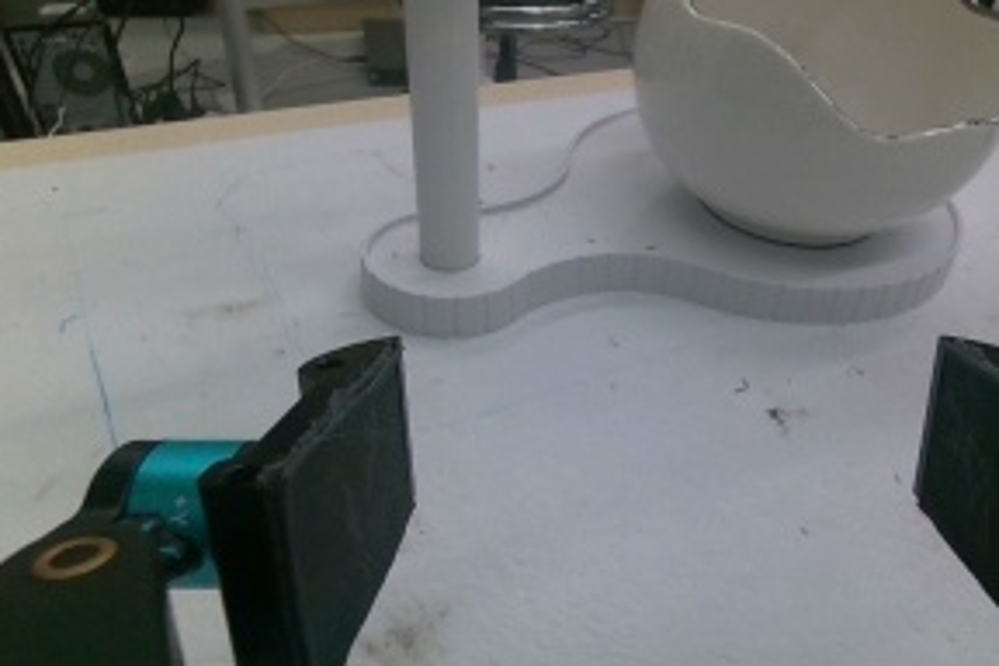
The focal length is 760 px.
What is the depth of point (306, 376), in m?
0.094
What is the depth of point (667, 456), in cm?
21.6
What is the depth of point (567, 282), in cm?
26.7
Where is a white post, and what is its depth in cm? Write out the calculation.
Pixel: (456, 67)
Edge pixels: (414, 116), (476, 116)
Span in pixels = 476 - 414 = 62 px
Real span ~ 1.8 cm
Distance from the camera = focal length * real span / span in pixels = 760 * 1.8 / 62 = 22.1 cm
